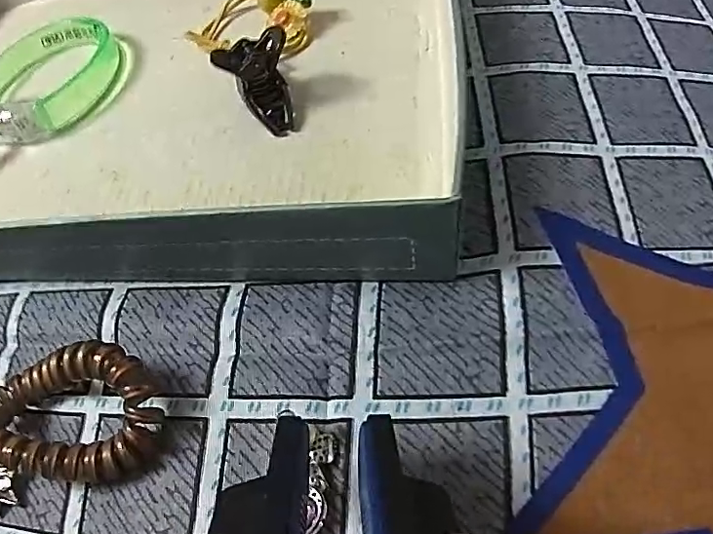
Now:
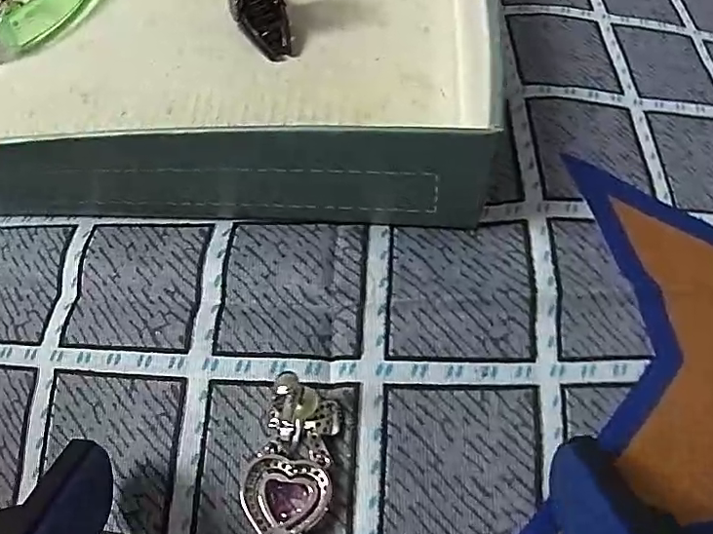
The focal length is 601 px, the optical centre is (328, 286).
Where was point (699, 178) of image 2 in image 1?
[668, 217]
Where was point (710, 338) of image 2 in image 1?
[672, 367]
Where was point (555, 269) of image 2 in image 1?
[523, 313]
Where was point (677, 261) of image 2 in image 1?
[640, 298]
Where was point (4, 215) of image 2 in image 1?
[49, 281]
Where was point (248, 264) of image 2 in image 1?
[257, 320]
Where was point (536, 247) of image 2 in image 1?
[507, 294]
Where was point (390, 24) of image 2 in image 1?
[380, 97]
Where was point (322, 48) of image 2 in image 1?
[320, 123]
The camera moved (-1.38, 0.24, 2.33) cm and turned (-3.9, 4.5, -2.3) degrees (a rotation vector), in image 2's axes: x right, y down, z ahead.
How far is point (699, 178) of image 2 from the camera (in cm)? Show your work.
In image 1: (668, 217)
Lens distortion: too large to triangulate
Depth ≈ 14.8 cm
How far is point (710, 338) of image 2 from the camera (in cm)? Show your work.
In image 1: (672, 367)
Lens distortion: too large to triangulate
Depth ≈ 12.6 cm
